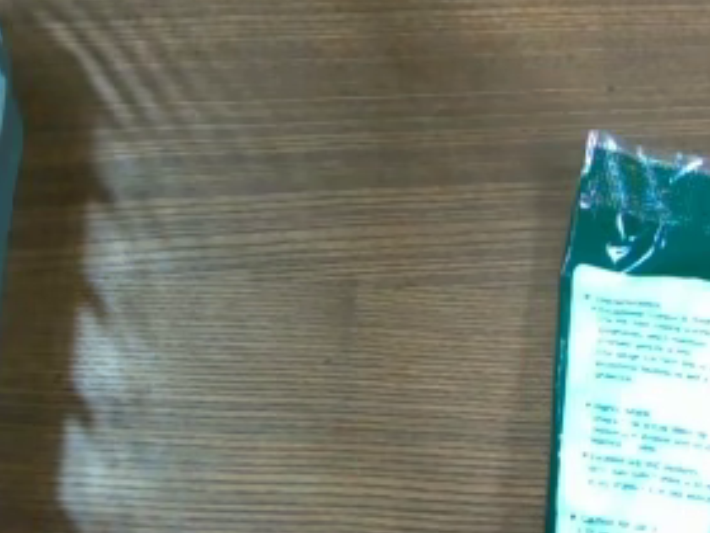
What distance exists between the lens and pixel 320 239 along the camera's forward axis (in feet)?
0.933

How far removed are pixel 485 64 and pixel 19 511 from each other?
21.8 centimetres

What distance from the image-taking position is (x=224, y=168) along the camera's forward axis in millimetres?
290

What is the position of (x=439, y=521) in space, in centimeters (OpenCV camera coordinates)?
(2.7, 8.0, 26.7)

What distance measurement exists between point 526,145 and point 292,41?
0.305 feet

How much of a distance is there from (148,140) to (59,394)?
9.2cm

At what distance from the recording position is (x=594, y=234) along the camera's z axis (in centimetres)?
27.2

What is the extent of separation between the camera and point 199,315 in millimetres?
280

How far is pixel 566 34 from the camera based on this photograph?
0.298 m

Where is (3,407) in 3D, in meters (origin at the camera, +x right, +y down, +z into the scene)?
(-0.115, 0.046, 0.275)

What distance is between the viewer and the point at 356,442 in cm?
27.1

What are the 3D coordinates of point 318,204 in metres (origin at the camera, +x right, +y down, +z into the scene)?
(-0.013, -0.022, 0.287)

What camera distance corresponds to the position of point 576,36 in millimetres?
298

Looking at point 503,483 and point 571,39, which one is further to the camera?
point 571,39

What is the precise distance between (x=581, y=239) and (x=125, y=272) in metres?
0.154

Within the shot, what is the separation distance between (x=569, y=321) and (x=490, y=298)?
28mm

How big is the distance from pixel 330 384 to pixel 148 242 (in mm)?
79

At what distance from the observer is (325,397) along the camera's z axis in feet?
0.900

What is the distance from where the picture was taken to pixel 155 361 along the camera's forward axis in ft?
0.910

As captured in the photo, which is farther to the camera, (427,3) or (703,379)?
(427,3)

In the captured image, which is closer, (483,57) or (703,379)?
(703,379)
